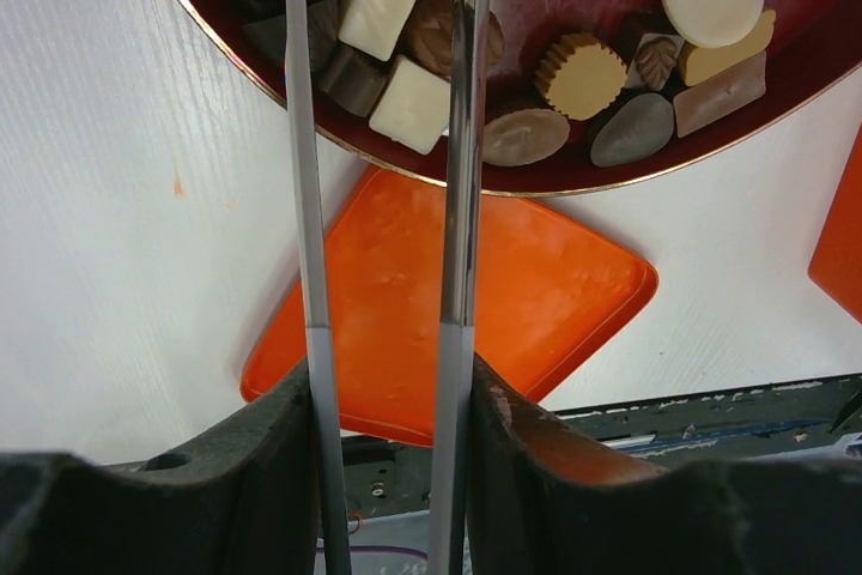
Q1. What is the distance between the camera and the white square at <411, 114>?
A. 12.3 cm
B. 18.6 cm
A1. B.

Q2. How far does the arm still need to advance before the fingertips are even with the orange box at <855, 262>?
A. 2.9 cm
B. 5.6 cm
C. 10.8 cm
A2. C.

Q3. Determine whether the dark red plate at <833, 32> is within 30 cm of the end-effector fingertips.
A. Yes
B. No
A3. A.

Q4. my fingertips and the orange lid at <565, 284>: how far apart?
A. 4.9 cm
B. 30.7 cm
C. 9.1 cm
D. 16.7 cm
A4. D.

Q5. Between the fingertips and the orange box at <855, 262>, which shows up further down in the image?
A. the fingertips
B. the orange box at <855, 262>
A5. A.

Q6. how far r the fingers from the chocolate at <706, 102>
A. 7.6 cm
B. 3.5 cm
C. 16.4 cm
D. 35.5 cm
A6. C.

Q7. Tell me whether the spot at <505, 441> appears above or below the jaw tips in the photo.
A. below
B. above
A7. A.

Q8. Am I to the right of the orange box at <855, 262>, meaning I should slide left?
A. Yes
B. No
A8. B.

